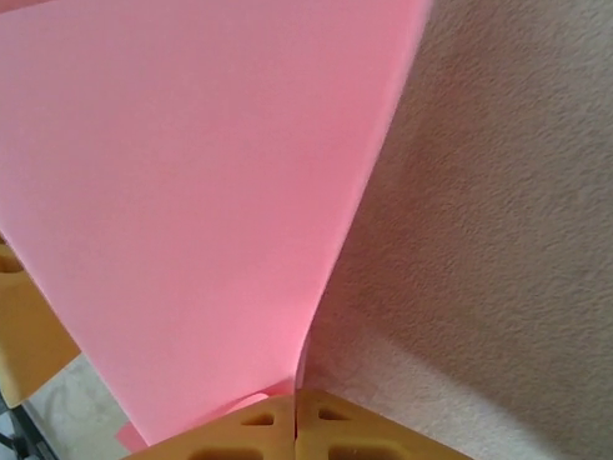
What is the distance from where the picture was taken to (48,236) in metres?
0.12

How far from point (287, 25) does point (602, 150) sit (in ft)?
0.19

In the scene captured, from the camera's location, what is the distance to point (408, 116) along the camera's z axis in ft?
0.30

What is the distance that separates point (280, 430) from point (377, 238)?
1.76 inches

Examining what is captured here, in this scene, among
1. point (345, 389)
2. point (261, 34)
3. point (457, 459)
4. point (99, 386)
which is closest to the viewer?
point (457, 459)

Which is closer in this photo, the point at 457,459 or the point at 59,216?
the point at 457,459

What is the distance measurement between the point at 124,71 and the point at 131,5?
13 millimetres

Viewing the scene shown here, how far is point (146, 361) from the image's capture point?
0.396 feet

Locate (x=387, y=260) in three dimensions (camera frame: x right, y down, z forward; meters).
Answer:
(0.017, 0.006, 0.103)

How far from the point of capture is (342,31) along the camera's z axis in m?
0.09

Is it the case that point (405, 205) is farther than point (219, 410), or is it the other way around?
point (219, 410)

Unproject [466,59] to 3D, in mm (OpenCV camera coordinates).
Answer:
(26, -28, 81)

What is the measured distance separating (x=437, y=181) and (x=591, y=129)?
1.03 inches

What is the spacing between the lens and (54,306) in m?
0.12

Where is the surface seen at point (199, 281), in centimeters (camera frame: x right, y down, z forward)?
(-2.4, 1.2, 11.1)

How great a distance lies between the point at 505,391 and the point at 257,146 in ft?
0.22

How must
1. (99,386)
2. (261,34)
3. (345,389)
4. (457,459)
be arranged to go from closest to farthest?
(457,459) → (261,34) → (345,389) → (99,386)

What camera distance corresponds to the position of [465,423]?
99 mm

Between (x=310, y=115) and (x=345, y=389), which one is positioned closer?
(x=310, y=115)

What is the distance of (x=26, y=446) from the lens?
44.0 centimetres

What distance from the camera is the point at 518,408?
0.09 meters

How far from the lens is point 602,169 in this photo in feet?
0.23

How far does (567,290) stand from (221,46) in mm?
76
